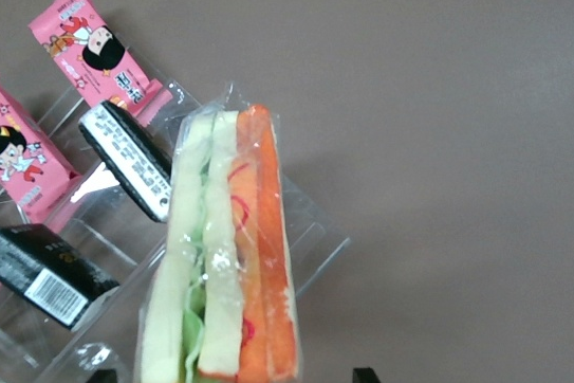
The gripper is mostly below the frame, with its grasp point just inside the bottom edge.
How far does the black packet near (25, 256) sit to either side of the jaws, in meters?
Estimate: 0.134 m to the left.
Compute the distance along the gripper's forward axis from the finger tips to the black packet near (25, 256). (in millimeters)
It's 92 mm.
